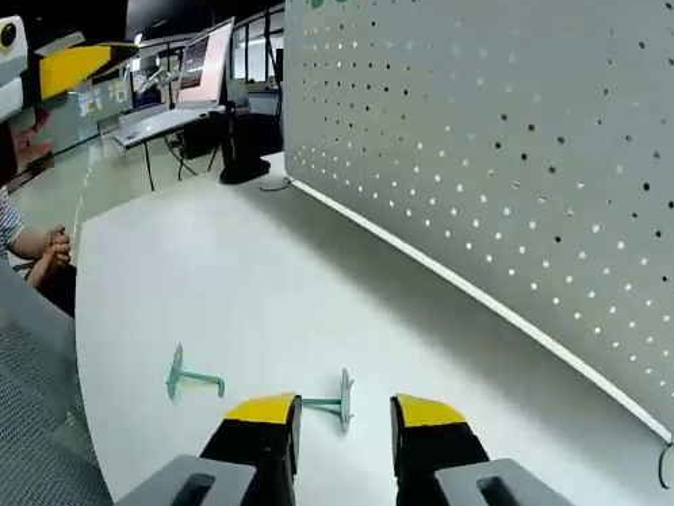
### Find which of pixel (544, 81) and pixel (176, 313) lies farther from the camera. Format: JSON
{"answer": "pixel (176, 313)"}

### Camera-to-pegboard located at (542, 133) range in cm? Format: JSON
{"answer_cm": 16.0}

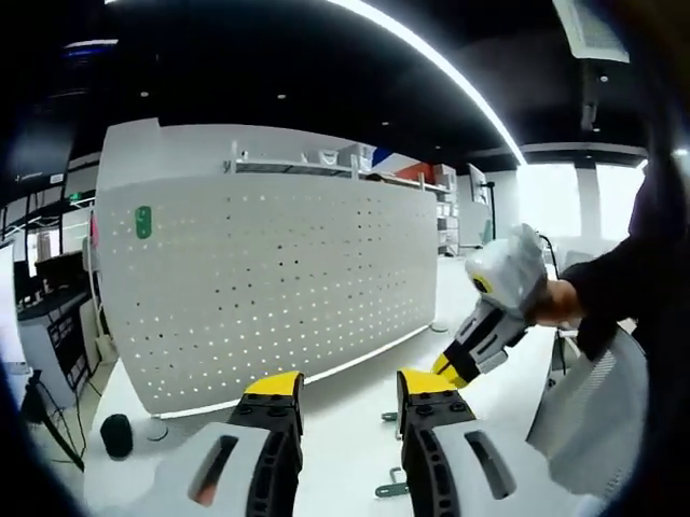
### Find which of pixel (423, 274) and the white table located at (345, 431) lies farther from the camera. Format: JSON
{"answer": "pixel (423, 274)"}

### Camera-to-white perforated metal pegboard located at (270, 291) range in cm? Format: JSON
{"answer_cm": 33.2}

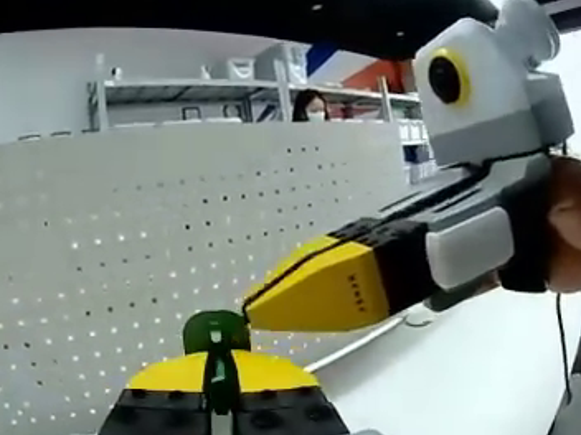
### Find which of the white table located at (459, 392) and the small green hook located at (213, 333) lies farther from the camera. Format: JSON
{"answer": "white table"}

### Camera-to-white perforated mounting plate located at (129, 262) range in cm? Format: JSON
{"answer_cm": 34.4}

